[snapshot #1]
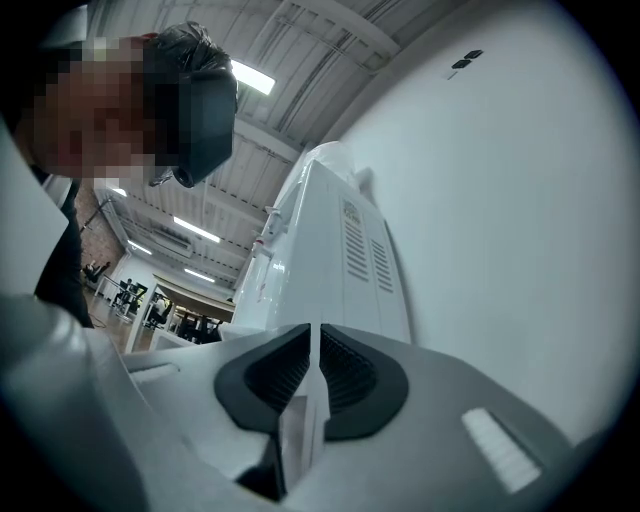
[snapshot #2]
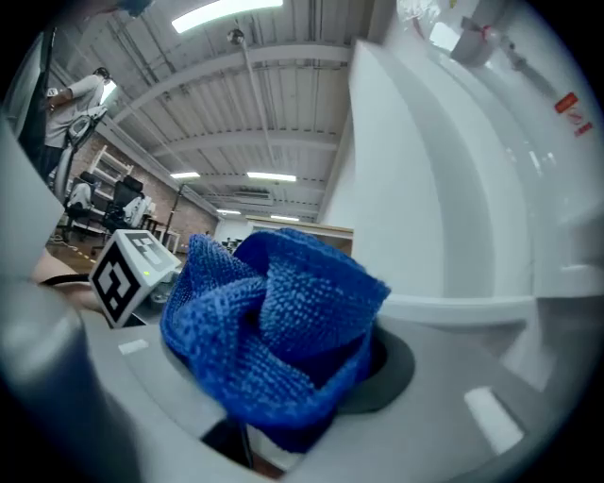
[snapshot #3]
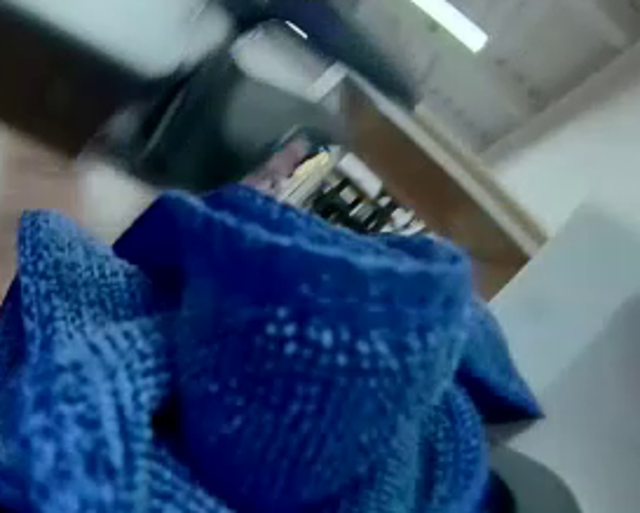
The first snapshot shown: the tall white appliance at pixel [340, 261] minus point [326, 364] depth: 11.6cm
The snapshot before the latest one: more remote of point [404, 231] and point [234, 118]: point [234, 118]
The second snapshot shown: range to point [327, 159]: 293.1cm
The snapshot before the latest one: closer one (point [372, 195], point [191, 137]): point [372, 195]
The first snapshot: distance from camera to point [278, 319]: 12.7cm
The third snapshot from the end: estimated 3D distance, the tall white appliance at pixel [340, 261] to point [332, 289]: 4.9cm
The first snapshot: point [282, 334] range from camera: 8.9cm
